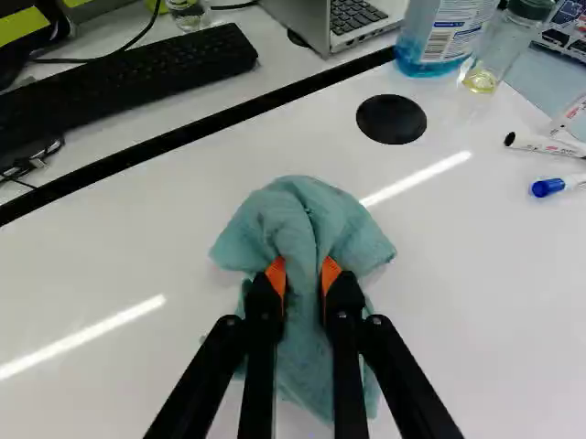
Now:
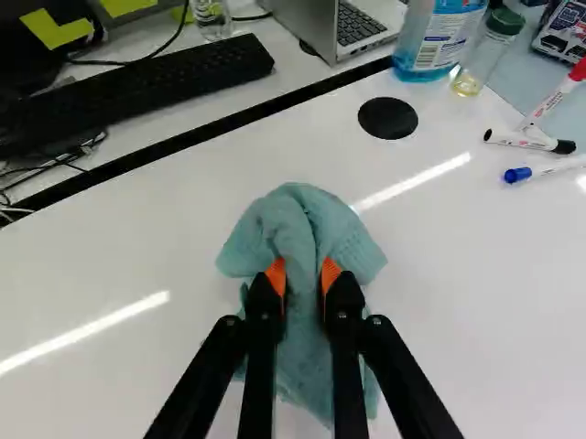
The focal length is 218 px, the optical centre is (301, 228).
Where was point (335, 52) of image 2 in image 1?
[329, 43]
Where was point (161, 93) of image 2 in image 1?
[124, 93]
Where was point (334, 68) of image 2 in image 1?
[328, 61]
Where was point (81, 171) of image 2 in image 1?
[31, 188]
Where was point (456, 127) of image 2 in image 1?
[471, 129]
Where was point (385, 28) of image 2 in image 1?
[386, 15]
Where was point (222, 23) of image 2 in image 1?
[201, 12]
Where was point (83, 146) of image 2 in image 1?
[33, 159]
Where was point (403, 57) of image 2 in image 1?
[408, 47]
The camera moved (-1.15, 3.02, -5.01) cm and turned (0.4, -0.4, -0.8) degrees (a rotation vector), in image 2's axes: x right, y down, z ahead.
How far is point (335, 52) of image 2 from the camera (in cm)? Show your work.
In image 1: (329, 43)
Lens distortion: small
With the camera's turn undone = (329, 43) rotated by (-0.4, 0.4, 0.8) degrees = (333, 46)
Parallax in y = 46 - 52 = -6 px, too small to triangulate
Depth: about 35.1 cm
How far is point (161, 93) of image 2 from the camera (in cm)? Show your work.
In image 1: (124, 93)
Lens distortion: small
With the camera's turn undone = (124, 93) rotated by (-0.4, 0.4, 0.8) degrees = (129, 93)
Parallax in x = 129 - 161 = -32 px
Pixels from centre = 129 - 301 = -172 px
Depth = (focal length * move right - pixels from centre * move ahead) / parallax = (218 * (-1.15) - (-172) * (-5.01)) / (-32) = (-250.7 - 861.72) / (-32) = -1112.42 / (-32) = 34.8 cm
